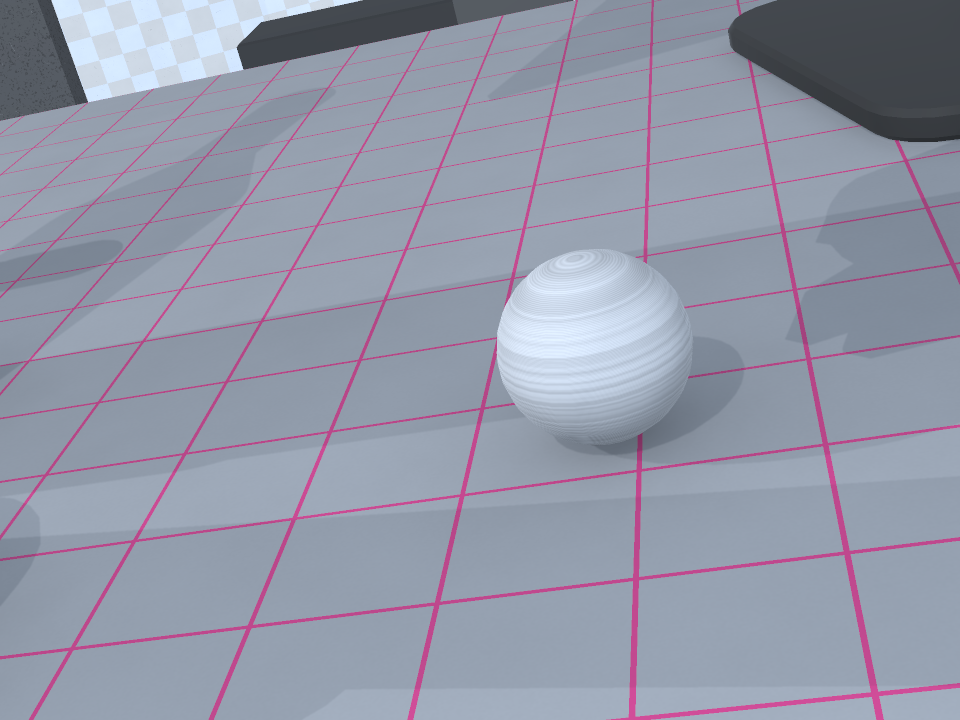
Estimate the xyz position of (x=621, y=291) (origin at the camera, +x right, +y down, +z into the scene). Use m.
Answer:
(0.027, -0.013, 0.273)

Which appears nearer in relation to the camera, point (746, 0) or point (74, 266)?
point (74, 266)

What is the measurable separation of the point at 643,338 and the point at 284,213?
23.8 centimetres

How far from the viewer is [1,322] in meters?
0.45

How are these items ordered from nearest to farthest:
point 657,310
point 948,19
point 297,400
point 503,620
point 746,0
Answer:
1. point 503,620
2. point 657,310
3. point 297,400
4. point 948,19
5. point 746,0

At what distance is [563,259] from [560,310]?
0.047 ft

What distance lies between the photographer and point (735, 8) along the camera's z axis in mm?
589

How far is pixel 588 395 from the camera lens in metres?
0.27

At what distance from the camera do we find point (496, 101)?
54.7 centimetres

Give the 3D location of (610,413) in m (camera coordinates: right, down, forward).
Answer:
(0.025, 0.010, 0.274)

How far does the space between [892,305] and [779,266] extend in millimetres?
39

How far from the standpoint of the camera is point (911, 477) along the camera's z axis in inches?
10.13

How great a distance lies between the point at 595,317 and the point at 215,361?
145 millimetres

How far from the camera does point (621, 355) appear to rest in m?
0.27

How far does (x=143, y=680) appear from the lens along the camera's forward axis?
257 mm

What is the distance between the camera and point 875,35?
1.552 feet

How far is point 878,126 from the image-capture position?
0.41 meters

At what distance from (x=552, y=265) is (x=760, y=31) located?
264 millimetres

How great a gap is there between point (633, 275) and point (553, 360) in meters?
0.02

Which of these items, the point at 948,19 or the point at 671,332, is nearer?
the point at 671,332

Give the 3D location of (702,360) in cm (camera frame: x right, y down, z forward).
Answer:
(5.0, 0.0, 31.7)

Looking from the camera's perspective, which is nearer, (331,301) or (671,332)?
(671,332)

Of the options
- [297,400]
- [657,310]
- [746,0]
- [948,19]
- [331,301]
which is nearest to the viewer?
[657,310]
